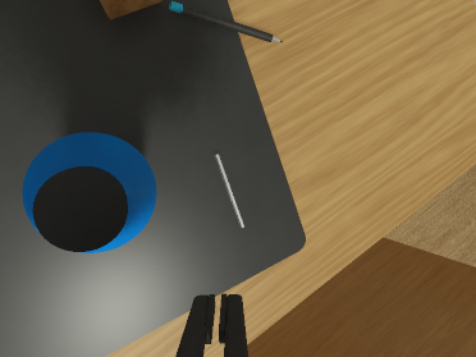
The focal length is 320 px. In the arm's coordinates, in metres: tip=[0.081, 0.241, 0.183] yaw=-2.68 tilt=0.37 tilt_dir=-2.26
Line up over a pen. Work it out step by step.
Pen: pixel (222, 22)
Where the gripper would land: (165, 218)
Offset right in the picture ~ 0.054 m
Offset up in the picture ~ 0.170 m
Picture right, in the arm's axes = (cos(yaw), sin(yaw)) = (cos(-2.68), sin(-2.68)) = (-0.895, -0.445)
Picture up, in the arm's axes = (-sin(yaw), cos(yaw)) = (0.445, -0.895)
Move = offset right * picture right + offset up * picture up = 0.054 * (-0.895, -0.445) + 0.170 * (0.445, -0.895) = (0.027, -0.176) m
Target = tip + move = (0.081, 0.241) + (0.027, -0.176) = (0.108, 0.065) m
Length of the move = sqrt(0.027**2 + (-0.176)**2) = 0.178 m
Lined up before moving (within 0.02 m)? 0.178 >= 0.02, so no
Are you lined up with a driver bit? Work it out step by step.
Driver bit: pixel (229, 190)
Where the gripper would land: (165, 218)
Offset right in the picture ~ 0.059 m
Offset up in the picture ~ 0.022 m
Picture right, in the arm's axes = (cos(yaw), sin(yaw)) = (cos(-2.68), sin(-2.68)) = (-0.895, -0.445)
Picture up, in the arm's axes = (-sin(yaw), cos(yaw)) = (0.445, -0.895)
Move = offset right * picture right + offset up * picture up = 0.059 * (-0.895, -0.445) + 0.022 * (0.445, -0.895) = (-0.043, -0.046) m
Target = tip + move = (0.081, 0.241) + (-0.043, -0.046) = (0.038, 0.195) m
Length of the move = sqrt((-0.043)**2 + (-0.046)**2) = 0.063 m
Lined up (within 0.02 m)? 0.063 >= 0.02, so no
